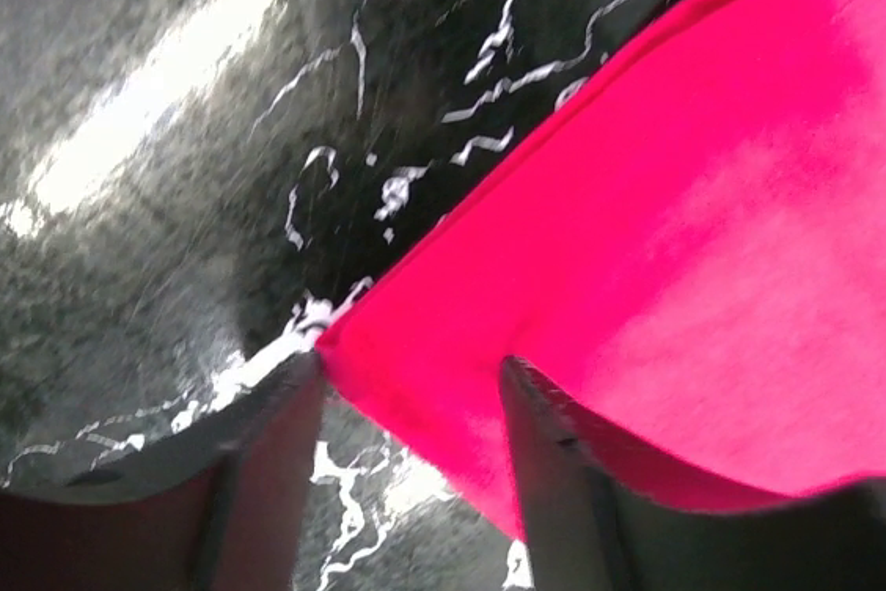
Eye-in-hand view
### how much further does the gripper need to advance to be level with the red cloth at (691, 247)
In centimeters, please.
~2.1 cm

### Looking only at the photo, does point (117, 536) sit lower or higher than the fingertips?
Lower

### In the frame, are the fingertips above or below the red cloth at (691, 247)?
Below

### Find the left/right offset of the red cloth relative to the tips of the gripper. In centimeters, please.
Right 6.7 cm

